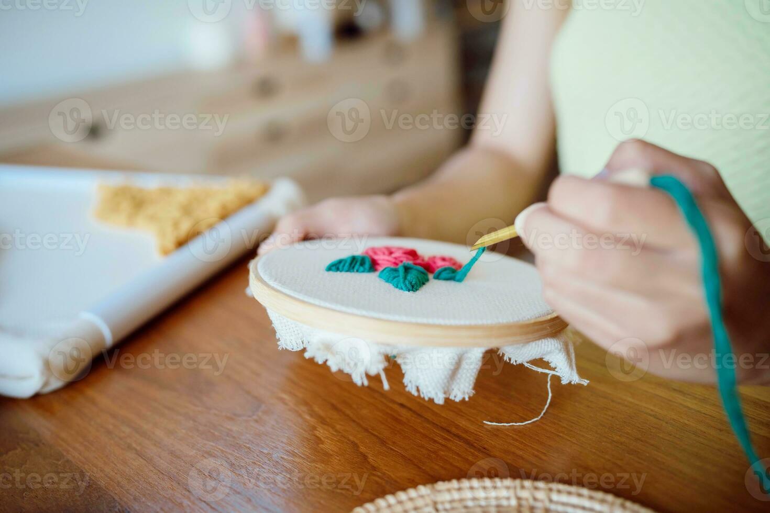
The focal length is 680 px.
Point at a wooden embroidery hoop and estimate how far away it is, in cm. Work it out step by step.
Position in the image: (399, 327)
Endpoints: (255, 298), (556, 334)
Span in the image = sqrt((556 - 255)^2 + (334 - 298)^2) = 303 px
Actual span: about 17.1 cm
Distance = focal length * actual span / span in the image = 680 * 17.1 / 303 = 38.4 cm
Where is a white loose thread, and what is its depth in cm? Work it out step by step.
Position in the image: (543, 408)
Endpoints: (511, 425), (553, 370)
Span in the image = sqrt((553 - 511)^2 + (425 - 370)^2) = 69 px
Actual span: about 4.4 cm
Distance = focal length * actual span / span in the image = 680 * 4.4 / 69 = 43.4 cm
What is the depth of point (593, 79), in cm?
61.7
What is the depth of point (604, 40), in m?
0.601
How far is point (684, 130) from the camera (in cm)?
55.7
